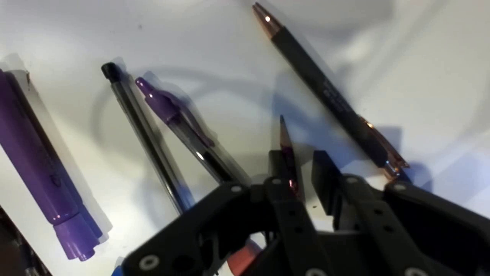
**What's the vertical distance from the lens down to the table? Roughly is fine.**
166 mm

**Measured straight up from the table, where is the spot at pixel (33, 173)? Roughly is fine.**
15 mm

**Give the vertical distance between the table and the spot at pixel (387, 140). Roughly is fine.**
0 mm

